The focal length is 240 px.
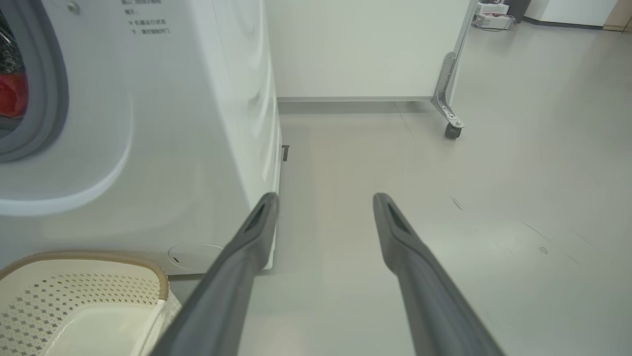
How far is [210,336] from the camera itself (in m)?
0.05

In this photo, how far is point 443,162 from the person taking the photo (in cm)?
68.9

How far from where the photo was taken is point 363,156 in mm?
701

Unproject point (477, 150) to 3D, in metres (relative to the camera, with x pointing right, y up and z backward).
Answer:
(0.496, 0.077, -0.731)

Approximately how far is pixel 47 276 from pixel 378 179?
25.63 inches

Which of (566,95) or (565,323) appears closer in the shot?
(565,323)

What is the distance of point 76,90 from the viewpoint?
204mm

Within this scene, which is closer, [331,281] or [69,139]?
[69,139]

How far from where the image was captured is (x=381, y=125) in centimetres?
82.8

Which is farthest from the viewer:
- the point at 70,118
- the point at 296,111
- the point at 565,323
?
the point at 296,111

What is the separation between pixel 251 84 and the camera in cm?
33.2

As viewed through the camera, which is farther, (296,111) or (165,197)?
(296,111)

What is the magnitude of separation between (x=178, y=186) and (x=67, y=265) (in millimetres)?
243

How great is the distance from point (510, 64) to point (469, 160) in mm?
1042

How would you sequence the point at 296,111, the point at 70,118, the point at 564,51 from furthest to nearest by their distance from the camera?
the point at 564,51
the point at 296,111
the point at 70,118

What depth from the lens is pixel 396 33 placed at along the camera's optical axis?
0.69 m

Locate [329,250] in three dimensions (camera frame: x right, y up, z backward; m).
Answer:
(0.030, -0.149, -0.483)

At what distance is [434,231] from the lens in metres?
0.52

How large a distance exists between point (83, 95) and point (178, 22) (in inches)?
4.92

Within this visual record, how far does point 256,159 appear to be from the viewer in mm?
338

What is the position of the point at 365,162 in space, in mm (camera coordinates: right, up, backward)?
(142, 36, -684)

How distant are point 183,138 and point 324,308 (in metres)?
0.34

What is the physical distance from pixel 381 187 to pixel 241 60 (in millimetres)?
451
